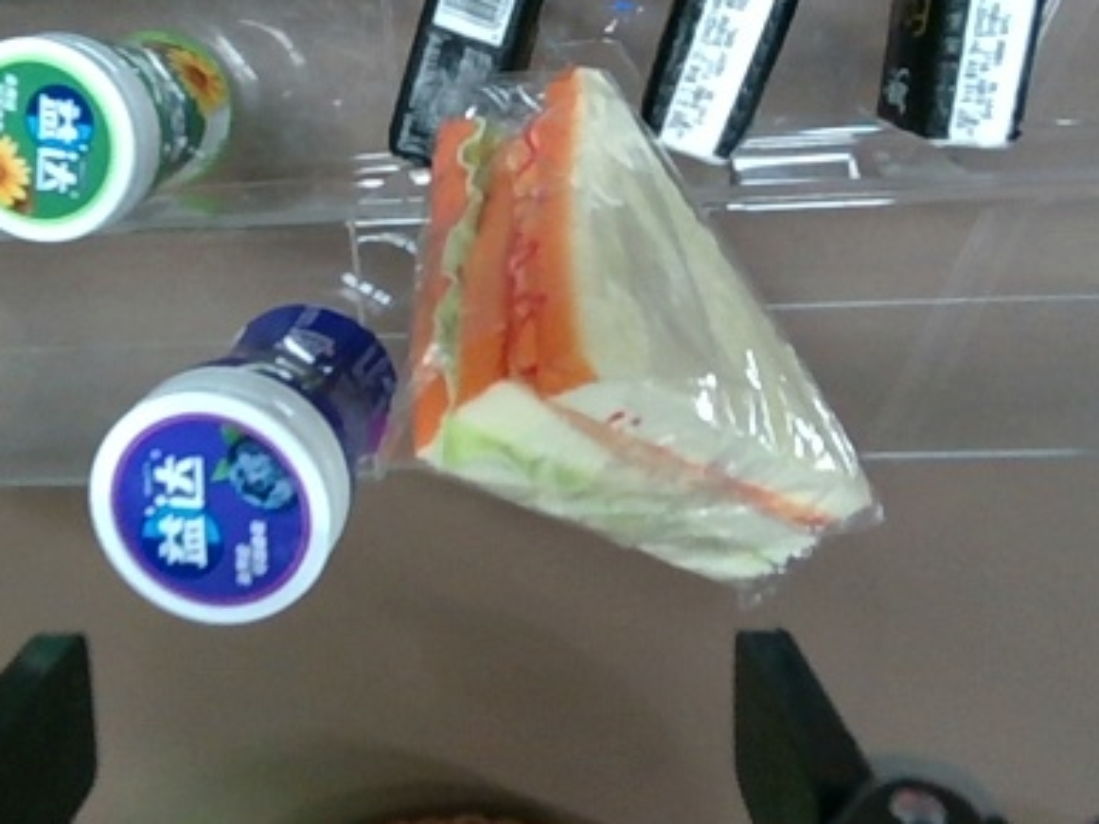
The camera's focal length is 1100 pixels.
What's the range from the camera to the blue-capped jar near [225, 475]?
23.2 centimeters
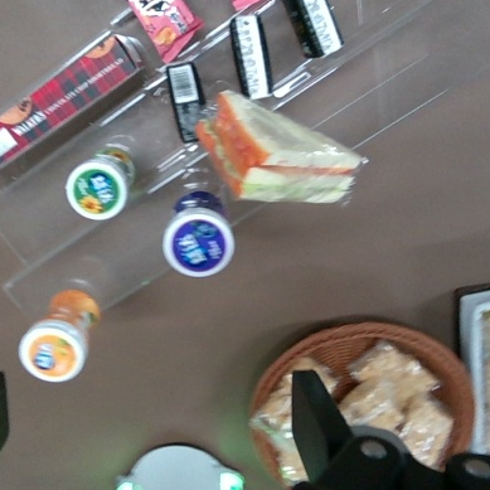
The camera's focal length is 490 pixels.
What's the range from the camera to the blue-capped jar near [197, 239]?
38.7 centimeters
